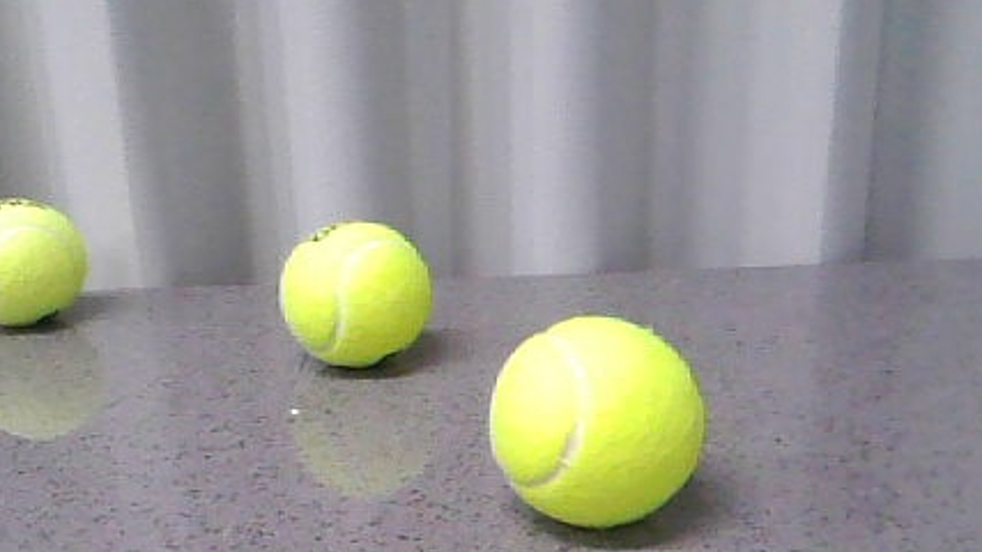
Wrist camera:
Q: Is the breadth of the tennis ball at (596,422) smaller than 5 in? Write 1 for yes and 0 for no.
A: 1
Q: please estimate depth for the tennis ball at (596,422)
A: 328 mm
